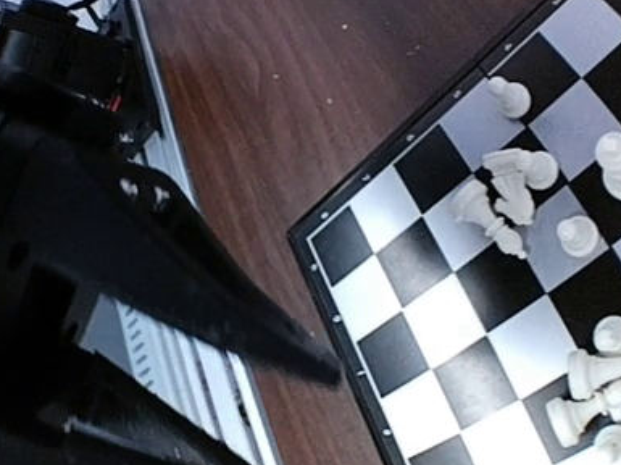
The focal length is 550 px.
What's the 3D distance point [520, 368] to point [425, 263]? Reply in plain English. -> I get 66mm.
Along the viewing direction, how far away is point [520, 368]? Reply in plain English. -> Estimated at 210mm.
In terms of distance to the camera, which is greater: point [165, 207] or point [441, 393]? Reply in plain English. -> Point [441, 393] lies farther out.
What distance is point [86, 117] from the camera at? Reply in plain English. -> Roughly 135mm.
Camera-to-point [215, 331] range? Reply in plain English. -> Somewhere near 107mm.
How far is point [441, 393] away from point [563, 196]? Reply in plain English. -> Estimated: 100mm.
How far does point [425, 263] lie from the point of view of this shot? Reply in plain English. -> It's about 248mm away.
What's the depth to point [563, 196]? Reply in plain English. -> The depth is 206mm.
